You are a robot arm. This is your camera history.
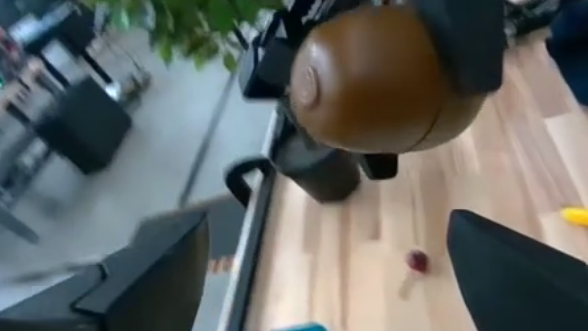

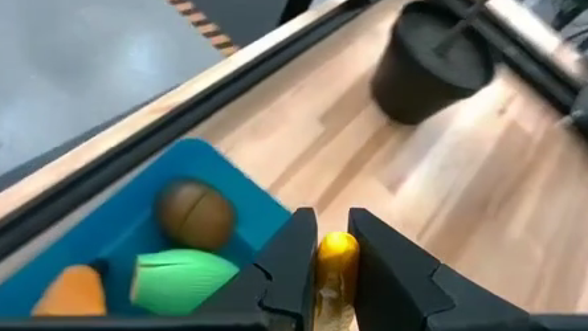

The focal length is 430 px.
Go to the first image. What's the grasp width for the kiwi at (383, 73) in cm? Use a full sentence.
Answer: For the kiwi at (383, 73), the width is 4.6 cm.
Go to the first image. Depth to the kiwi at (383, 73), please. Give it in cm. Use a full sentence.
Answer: The image puts the kiwi at (383, 73) at a depth of 11.9 cm.
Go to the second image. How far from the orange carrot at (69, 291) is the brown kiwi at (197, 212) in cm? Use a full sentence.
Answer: The actual distance between the brown kiwi at (197, 212) and the orange carrot at (69, 291) is close to 9.6 cm.
